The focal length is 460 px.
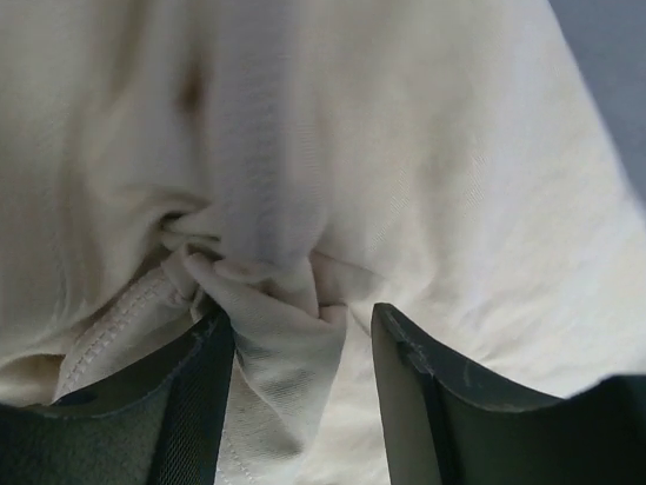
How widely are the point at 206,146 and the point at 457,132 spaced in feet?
0.254

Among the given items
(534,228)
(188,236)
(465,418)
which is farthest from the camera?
(534,228)

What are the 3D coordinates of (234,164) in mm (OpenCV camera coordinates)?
(-22, -19, 115)

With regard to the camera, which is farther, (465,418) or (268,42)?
(268,42)

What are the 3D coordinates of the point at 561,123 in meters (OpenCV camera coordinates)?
(0.081, -0.040, 0.157)

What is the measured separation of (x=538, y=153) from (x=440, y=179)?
1.56 inches

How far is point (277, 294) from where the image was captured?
13.2cm

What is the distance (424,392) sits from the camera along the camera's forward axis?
0.081 meters

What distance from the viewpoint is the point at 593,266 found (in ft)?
0.684

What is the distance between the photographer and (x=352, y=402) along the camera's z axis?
0.621 ft

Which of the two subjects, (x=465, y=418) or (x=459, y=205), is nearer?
(x=465, y=418)

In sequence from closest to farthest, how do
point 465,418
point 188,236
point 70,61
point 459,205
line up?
point 465,418
point 70,61
point 188,236
point 459,205

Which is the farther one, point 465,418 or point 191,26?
point 191,26

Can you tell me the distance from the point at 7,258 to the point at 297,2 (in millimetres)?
91

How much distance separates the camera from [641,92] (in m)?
0.161

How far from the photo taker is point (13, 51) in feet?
0.306

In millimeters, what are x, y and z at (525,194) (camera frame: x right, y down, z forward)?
(74, -17, 169)

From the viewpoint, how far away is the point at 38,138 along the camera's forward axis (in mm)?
103

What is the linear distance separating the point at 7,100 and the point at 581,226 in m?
0.199

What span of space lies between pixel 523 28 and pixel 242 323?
0.376ft

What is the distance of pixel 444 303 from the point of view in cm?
17.7

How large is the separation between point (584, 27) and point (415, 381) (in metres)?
0.120

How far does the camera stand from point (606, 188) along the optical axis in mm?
183
